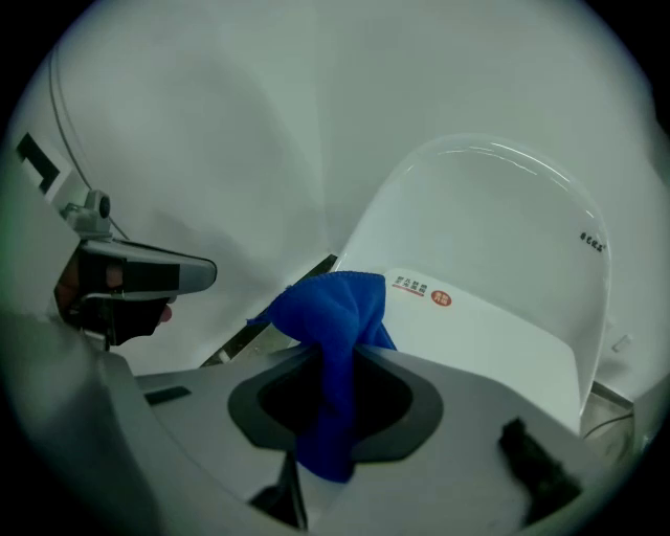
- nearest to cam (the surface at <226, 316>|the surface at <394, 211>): The surface at <394, 211>
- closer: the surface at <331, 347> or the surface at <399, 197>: The surface at <331, 347>
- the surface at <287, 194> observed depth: 50 centimeters
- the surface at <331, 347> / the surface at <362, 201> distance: 54 centimeters
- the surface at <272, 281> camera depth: 61 centimeters
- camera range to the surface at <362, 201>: 54 centimeters
